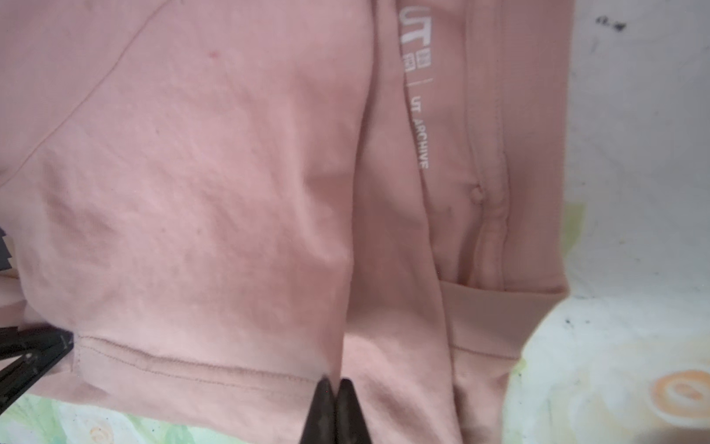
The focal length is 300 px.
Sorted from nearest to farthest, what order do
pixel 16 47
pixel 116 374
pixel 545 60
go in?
pixel 545 60 < pixel 16 47 < pixel 116 374

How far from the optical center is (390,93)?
101 millimetres

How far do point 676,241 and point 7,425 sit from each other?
490mm

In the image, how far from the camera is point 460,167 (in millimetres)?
107

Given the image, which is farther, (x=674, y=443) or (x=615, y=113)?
(x=674, y=443)

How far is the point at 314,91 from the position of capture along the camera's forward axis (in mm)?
99

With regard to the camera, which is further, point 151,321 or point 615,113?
point 151,321

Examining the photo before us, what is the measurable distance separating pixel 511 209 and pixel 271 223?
0.285 ft

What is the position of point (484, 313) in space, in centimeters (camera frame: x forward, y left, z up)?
(11.5, -4.8, -3.2)

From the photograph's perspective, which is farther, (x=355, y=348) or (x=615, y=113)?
(x=355, y=348)

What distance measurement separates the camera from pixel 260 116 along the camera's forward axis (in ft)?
0.34

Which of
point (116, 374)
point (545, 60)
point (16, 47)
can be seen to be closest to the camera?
point (545, 60)

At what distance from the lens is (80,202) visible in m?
0.12

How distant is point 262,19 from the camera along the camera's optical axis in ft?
0.32

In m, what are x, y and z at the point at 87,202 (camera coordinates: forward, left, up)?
(0.124, 0.120, 0.008)

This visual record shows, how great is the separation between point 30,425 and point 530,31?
0.44 meters

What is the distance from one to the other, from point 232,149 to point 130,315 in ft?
0.30

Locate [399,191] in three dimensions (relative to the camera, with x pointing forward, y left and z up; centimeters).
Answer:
(10.9, -1.6, 1.0)

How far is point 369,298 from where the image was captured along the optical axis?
0.391ft

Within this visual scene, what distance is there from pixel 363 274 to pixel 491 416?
8.0 cm

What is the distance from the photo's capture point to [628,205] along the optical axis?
0.11 meters

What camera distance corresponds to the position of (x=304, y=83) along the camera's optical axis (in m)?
0.10
